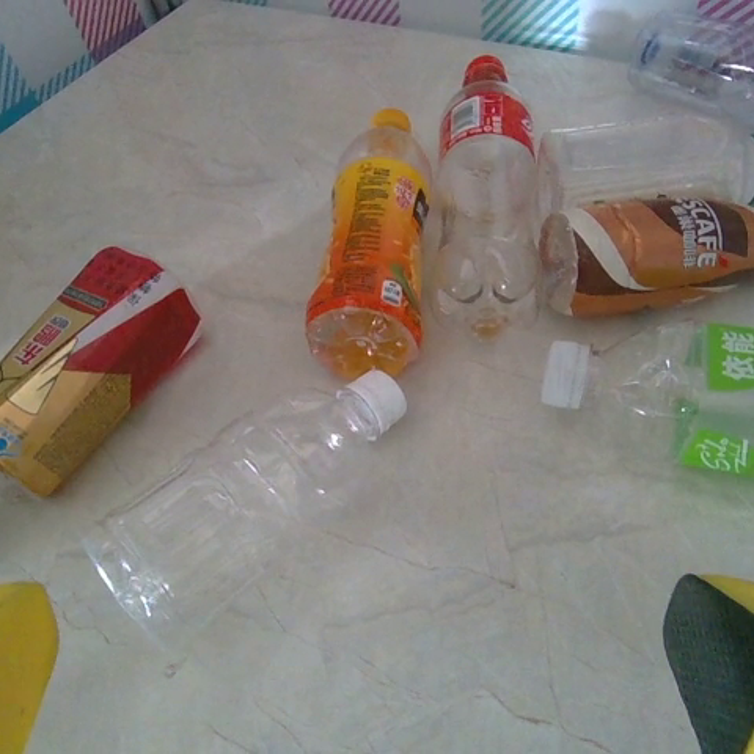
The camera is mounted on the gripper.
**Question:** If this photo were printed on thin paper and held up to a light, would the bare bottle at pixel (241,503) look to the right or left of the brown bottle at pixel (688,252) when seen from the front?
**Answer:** left

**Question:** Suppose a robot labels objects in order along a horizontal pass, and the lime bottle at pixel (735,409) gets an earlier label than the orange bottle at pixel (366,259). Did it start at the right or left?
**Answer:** right

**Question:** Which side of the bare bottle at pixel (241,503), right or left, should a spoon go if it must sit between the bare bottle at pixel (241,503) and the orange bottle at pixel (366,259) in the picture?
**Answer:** right

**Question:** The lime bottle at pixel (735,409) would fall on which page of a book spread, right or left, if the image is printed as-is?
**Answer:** right

